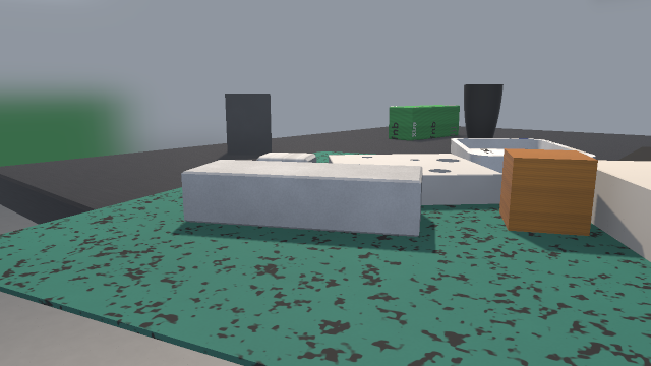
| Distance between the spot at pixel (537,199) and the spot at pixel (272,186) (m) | 0.122 |
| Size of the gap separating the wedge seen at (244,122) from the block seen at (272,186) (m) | 0.223 |
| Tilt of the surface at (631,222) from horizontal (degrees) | 90 |
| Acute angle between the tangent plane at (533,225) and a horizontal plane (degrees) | 90 |
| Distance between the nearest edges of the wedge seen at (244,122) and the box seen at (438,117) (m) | 0.185 |
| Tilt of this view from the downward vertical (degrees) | 79 |
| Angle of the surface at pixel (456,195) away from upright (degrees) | 0 |
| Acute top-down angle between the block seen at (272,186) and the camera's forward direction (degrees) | 77 |
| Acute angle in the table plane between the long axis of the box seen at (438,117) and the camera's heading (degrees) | 47 |
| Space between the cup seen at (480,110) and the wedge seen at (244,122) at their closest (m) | 0.261 |
